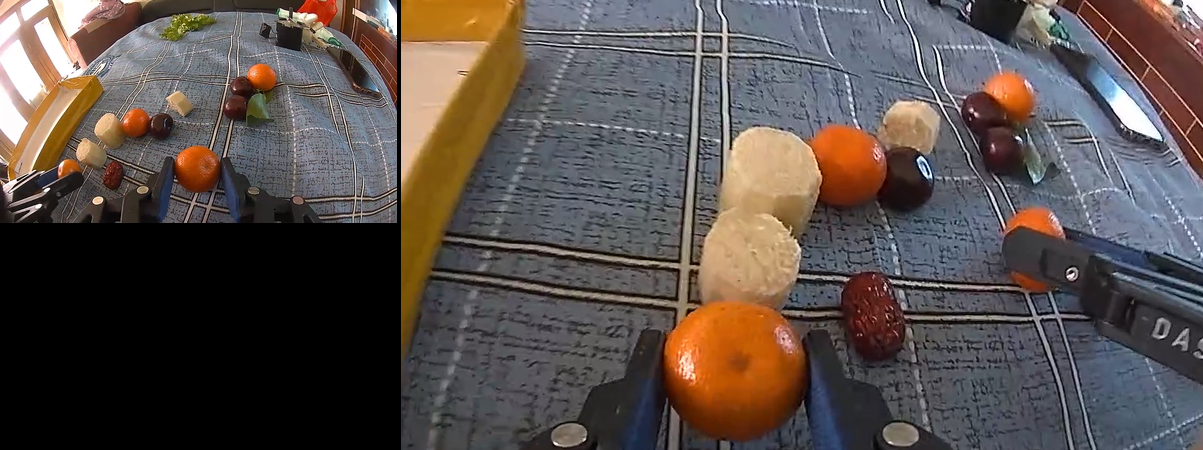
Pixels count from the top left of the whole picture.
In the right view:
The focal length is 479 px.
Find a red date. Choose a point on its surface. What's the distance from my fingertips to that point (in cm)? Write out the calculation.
Where the fingertips would meet: pixel (734, 342), depth ≈ 13.1 cm
Red date: pixel (874, 316), depth ≈ 14.8 cm
Ahead = object depth - fingertip depth = 14.8 - 13.1 = 1.7 cm
Right of the fingertips ≈ 4.5 cm
Down from the fingertips ≈ -0.3 cm
Straight-line distance = √(ahead² + right² + down²) = √(1.7² + 4.5² + (-0.3)²) = 4.8 cm
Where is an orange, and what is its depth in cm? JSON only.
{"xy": [736, 371], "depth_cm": 9.9}
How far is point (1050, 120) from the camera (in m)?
0.30
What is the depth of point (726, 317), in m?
0.11
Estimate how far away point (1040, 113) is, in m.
0.30
